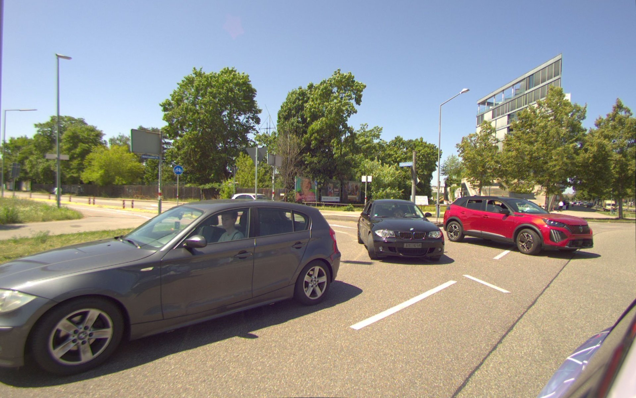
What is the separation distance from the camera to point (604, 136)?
1160 inches

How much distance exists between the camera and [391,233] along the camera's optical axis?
760 cm

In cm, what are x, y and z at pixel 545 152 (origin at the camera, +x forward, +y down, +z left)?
(3126, -389, -2205)

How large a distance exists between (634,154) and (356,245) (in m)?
39.3

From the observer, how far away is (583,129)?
103 feet

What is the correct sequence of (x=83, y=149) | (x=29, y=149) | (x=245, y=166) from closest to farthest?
(x=245, y=166) → (x=83, y=149) → (x=29, y=149)

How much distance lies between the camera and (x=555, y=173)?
1237 inches

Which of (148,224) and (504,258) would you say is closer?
(148,224)

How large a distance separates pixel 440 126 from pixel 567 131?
12.4m

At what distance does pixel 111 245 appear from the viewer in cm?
331

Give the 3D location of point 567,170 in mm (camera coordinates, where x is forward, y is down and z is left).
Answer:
(31577, -2249, -24364)

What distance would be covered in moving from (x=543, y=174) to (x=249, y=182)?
101 feet

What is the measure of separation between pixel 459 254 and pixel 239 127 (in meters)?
49.5

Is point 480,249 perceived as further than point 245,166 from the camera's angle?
No

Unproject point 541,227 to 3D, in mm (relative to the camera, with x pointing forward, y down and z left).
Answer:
(8526, 800, -5914)

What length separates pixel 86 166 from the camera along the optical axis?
55.0m

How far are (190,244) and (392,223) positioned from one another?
464 cm

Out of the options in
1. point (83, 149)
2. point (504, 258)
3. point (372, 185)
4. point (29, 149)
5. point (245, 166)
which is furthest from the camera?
point (29, 149)

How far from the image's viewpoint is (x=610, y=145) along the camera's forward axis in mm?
29863

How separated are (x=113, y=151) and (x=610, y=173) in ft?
214

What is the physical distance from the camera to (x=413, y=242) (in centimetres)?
726

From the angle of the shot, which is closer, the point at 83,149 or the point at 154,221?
the point at 154,221

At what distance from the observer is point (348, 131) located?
34488 millimetres
